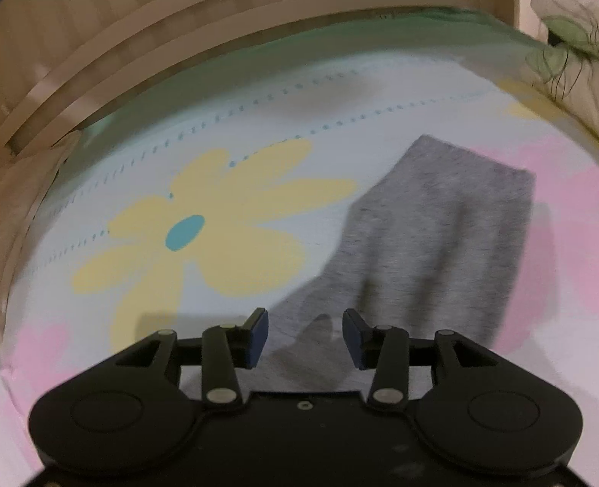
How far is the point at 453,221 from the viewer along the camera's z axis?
201mm

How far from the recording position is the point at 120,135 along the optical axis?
1.637 feet

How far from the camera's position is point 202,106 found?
443 mm

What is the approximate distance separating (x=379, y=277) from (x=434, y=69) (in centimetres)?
37.0

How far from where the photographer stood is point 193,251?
25.9 centimetres

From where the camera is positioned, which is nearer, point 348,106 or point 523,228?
point 523,228

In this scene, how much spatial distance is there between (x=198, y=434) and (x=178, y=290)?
0.699ft

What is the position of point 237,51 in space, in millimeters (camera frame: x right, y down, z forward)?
(-159, -484, 592)

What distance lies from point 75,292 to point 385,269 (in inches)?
14.23

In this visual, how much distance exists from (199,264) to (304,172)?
0.134 metres

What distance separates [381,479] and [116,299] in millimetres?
302

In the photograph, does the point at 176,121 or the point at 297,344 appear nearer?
the point at 297,344

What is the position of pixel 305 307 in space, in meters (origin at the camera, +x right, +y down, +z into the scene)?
(0.004, 0.045, 0.197)

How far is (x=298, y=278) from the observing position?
0.696 feet

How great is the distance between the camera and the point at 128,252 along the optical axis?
0.287 meters

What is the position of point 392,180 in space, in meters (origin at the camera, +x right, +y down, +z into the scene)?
(0.083, -0.057, 0.241)

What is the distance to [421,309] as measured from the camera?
0.568 feet

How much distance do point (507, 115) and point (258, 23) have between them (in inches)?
25.61

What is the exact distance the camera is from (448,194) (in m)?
0.216

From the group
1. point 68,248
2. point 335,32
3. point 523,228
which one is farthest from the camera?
point 335,32

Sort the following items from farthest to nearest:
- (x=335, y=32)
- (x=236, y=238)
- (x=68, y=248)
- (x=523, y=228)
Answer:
1. (x=335, y=32)
2. (x=68, y=248)
3. (x=236, y=238)
4. (x=523, y=228)

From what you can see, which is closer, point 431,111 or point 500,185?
point 500,185

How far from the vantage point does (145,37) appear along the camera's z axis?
0.533 m
